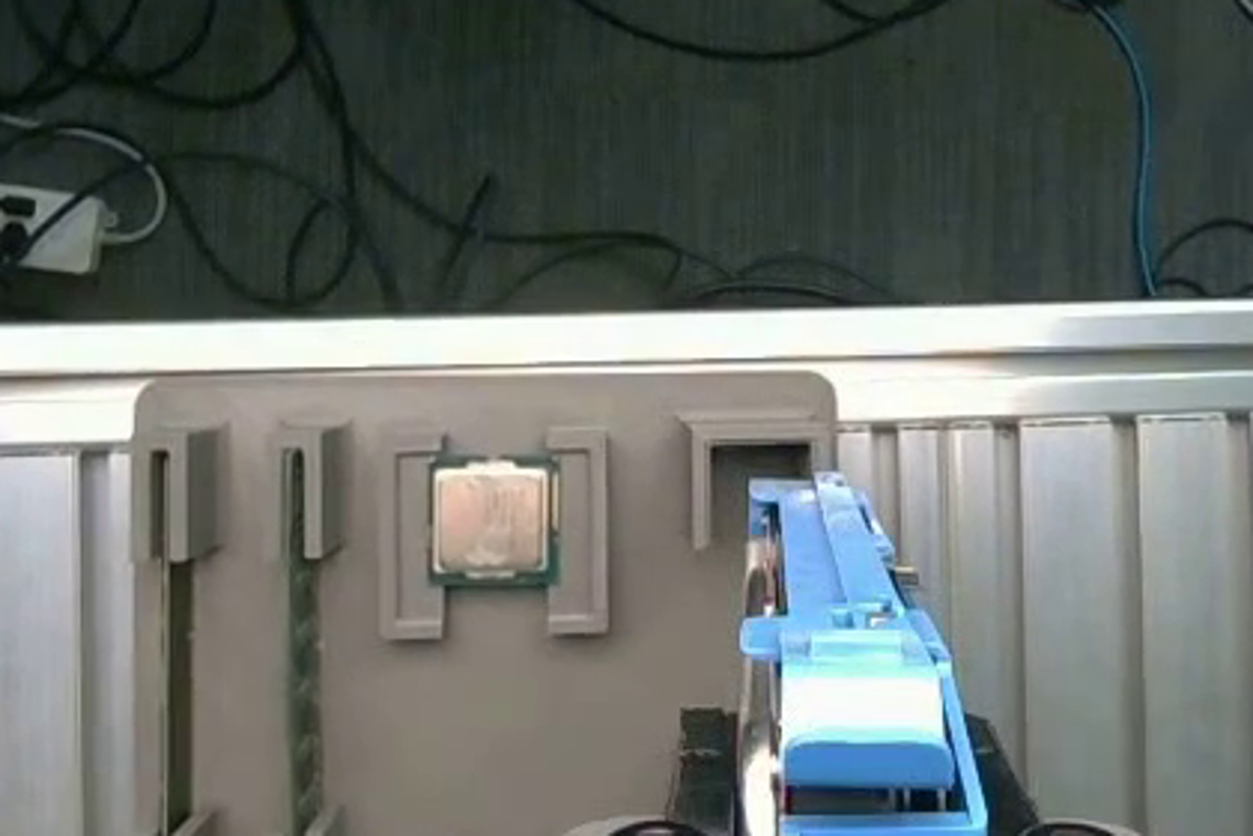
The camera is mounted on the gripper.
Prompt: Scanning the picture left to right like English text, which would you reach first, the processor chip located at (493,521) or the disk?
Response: the processor chip

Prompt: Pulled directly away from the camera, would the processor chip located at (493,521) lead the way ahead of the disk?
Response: yes

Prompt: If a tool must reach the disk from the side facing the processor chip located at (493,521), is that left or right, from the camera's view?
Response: left

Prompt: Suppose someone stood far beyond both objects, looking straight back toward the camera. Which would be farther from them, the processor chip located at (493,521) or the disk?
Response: the disk

